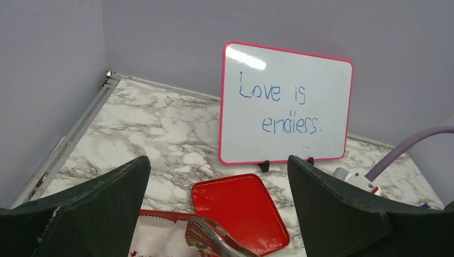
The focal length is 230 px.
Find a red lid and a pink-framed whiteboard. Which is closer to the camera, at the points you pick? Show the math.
Red lid: pixel (232, 200), depth ≈ 53.0 cm
Pink-framed whiteboard: pixel (286, 89), depth ≈ 61.6 cm
Compare the depths: 53.0 < 61.6
Closer: red lid
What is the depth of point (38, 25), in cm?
40.4
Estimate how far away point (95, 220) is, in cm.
8.7
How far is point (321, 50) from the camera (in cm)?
67.8
